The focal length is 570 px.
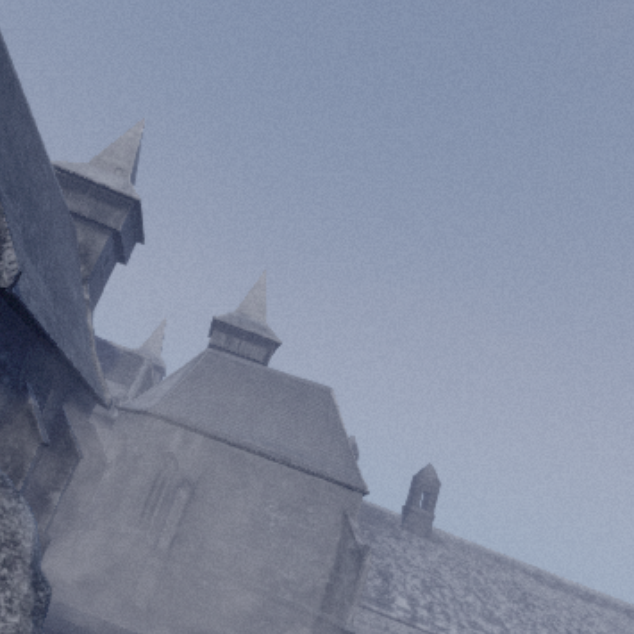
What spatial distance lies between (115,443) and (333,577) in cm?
1131

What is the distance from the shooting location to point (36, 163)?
15.4 meters

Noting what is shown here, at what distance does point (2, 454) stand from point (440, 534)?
3661 cm

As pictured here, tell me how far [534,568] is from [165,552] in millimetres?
31313

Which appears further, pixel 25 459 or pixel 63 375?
pixel 63 375

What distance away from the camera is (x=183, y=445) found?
24.9 metres

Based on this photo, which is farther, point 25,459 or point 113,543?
point 113,543

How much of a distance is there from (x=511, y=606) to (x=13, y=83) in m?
40.6

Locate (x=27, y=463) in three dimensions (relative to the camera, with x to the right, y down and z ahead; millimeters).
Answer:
(-6585, 3337, 11980)

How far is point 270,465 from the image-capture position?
2488cm

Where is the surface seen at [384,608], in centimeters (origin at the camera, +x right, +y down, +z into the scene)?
(361, 1704, 3440)

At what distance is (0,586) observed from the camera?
8.06 meters

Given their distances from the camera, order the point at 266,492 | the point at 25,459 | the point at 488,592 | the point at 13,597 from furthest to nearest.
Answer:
1. the point at 488,592
2. the point at 266,492
3. the point at 25,459
4. the point at 13,597

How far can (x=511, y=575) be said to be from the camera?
4209 cm

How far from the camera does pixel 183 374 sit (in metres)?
28.1

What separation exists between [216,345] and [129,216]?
41.1 ft

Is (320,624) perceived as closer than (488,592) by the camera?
Yes

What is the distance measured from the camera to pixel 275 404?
27728mm

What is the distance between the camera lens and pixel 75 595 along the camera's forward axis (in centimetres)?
2051

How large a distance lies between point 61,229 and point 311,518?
15.4 meters

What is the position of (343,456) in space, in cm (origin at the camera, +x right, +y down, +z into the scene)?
(95, 626, 2607)

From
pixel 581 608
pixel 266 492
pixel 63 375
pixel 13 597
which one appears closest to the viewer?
pixel 13 597

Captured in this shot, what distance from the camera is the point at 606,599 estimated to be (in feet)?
145
